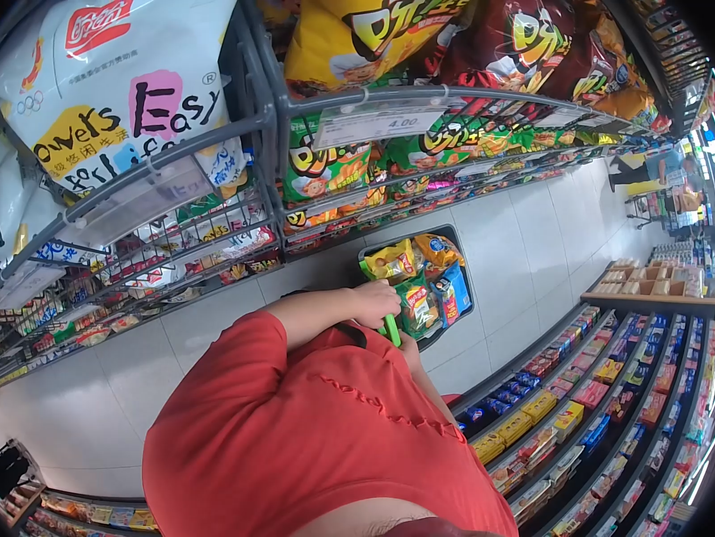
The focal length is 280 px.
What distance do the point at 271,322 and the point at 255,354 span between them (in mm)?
73

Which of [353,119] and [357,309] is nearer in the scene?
[353,119]

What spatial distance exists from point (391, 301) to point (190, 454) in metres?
0.471

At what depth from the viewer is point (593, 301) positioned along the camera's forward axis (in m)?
1.838

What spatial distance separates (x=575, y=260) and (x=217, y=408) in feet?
9.231

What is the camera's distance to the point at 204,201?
386 mm

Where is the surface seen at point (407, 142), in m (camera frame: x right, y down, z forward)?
(0.085, -0.211, 0.421)

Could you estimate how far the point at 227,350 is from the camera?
270 mm

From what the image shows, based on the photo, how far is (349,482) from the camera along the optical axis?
172 millimetres

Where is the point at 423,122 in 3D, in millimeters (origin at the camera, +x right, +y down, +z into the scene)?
(53, -117, 194)

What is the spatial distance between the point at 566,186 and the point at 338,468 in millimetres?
2751

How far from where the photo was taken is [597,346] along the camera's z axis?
133.7 cm

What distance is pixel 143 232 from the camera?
1.466ft

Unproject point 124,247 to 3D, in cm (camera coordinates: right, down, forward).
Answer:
(-57.6, -5.5, 49.9)

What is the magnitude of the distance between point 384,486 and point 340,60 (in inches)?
12.98

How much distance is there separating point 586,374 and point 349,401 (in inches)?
71.96

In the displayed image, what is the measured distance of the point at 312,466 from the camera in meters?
0.173

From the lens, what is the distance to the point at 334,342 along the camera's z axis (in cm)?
43.5

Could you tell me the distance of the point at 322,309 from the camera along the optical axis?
458mm
